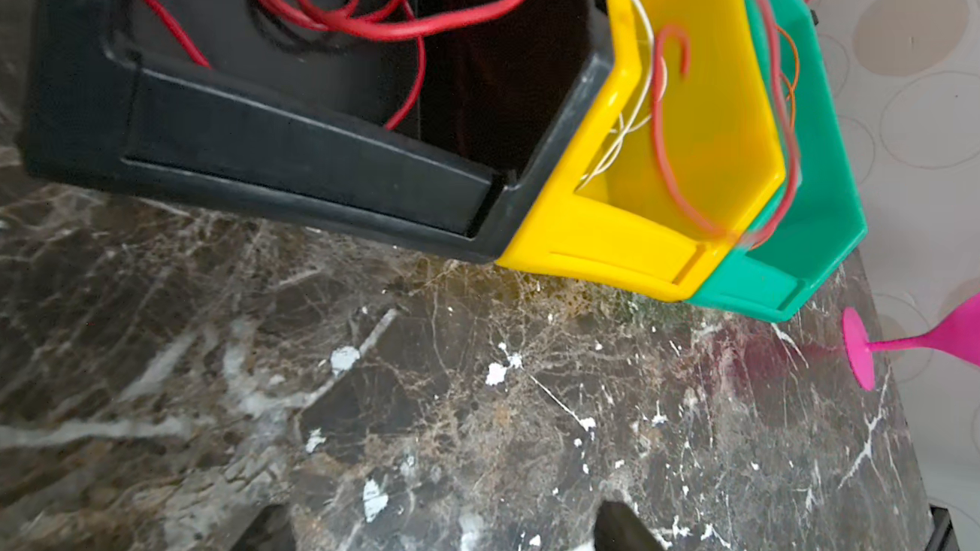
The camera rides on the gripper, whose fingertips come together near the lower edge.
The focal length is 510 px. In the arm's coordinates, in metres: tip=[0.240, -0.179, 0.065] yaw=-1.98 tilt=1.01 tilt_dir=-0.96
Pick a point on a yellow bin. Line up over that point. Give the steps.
Yellow bin: pixel (607, 230)
Spot straight below the gripper: (309, 503)
Error right in the image ≈ 0.086 m
Error up in the image ≈ 0.081 m
Image right, in the arm's axes = (cos(yaw), sin(yaw)) = (cos(-1.98), sin(-1.98)) = (-0.398, -0.917)
Image up, in the arm's axes = (-sin(yaw), cos(yaw)) = (0.917, -0.398)
Move = error right · image right + error up · image up = 0.086 · (-0.398, -0.917) + 0.081 · (0.917, -0.398) = (0.040, -0.111) m
Goal = tip + move = (0.240, -0.179) + (0.040, -0.111) = (0.280, -0.290) m
Distance to move = √(0.040² + (-0.111)²) = 0.118 m
Lined up already (within 0.02 m)? 0.118 ≥ 0.02, so no
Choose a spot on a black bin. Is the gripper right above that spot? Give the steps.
Black bin: pixel (261, 136)
Spot straight below the gripper: (309, 503)
Error right in the image ≈ -0.036 m
Error up in the image ≈ 0.074 m
Image right, in the arm's axes = (cos(yaw), sin(yaw)) = (cos(-1.98), sin(-1.98)) = (-0.398, -0.917)
Image up, in the arm's axes = (-sin(yaw), cos(yaw)) = (0.917, -0.398)
Move = error right · image right + error up · image up = -0.036 · (-0.398, -0.917) + 0.074 · (0.917, -0.398) = (0.082, 0.004) m
Goal = tip + move = (0.240, -0.179) + (0.082, 0.004) = (0.322, -0.175) m
Distance to move = √(0.082² + 0.004²) = 0.082 m
Lined up (within 0.02 m)? 0.082 ≥ 0.02, so no
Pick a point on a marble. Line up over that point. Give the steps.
Marble: pixel (40, 376)
Spot straight below the gripper: (309, 503)
Error right in the image ≈ -0.063 m
Error up in the image ≈ 0.028 m
Image right, in the arm's axes = (cos(yaw), sin(yaw)) = (cos(-1.98), sin(-1.98)) = (-0.398, -0.917)
Image up, in the arm's axes = (-sin(yaw), cos(yaw)) = (0.917, -0.398)
Move = error right · image right + error up · image up = -0.063 · (-0.398, -0.917) + 0.028 · (0.917, -0.398) = (0.051, 0.047) m
Goal = tip + move = (0.240, -0.179) + (0.051, 0.047) = (0.291, -0.132) m
Distance to move = √(0.051² + 0.047²) = 0.069 m
Lined up already (within 0.02 m)? 0.069 ≥ 0.02, so no
